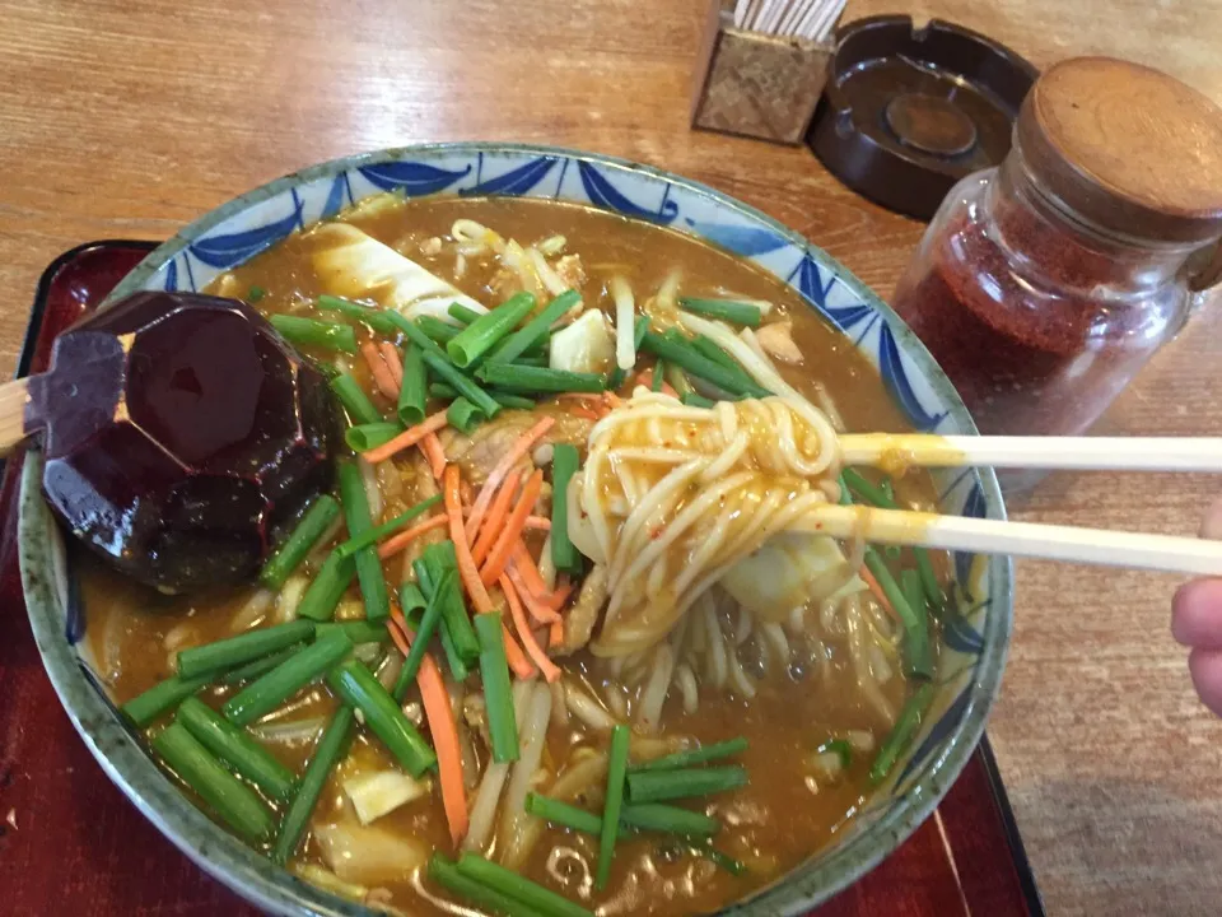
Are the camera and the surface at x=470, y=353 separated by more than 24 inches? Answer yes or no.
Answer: no
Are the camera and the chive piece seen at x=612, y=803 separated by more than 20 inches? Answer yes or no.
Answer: no
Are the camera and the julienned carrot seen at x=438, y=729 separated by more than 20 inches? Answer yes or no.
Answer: no
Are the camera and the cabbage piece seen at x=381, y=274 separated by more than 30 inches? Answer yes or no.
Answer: no
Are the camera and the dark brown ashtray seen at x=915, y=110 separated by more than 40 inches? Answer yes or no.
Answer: no
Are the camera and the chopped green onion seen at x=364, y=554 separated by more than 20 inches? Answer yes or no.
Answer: no
